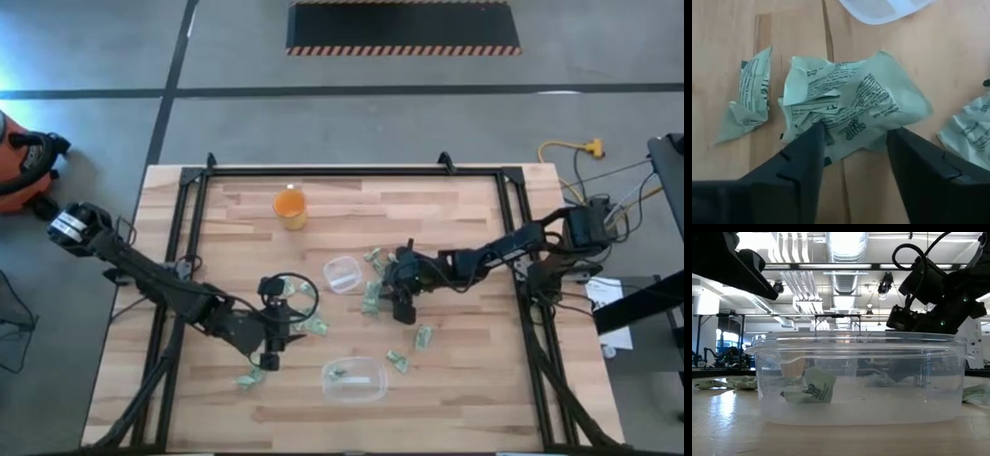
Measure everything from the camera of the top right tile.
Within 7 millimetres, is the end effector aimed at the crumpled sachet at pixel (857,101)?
No.

